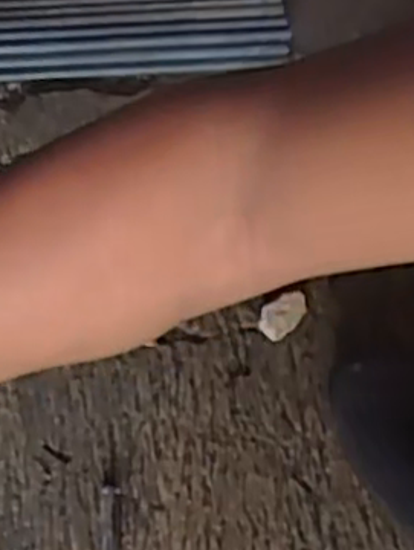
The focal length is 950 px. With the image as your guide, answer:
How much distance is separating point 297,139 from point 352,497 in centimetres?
41.5

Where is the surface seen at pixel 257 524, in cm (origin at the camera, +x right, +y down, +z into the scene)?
(3.4, 16.8, 64.1)

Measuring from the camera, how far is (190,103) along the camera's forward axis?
12.95 inches

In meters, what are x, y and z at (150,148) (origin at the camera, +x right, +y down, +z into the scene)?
(-0.019, -0.042, 0.318)

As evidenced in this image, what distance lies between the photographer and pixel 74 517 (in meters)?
0.626

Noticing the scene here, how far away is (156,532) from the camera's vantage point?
0.629 metres

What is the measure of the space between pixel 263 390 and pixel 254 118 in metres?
0.400

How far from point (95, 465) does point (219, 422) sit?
9.4cm

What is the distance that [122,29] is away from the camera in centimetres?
87.5

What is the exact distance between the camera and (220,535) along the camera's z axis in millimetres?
633

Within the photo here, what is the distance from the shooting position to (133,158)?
1.044ft

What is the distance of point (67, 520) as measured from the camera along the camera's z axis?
625 millimetres

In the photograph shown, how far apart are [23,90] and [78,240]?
555 millimetres

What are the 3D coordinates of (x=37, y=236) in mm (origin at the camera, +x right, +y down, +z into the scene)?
(-58, -13, 321)

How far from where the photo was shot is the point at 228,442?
0.670m

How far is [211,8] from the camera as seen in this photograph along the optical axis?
0.885 meters
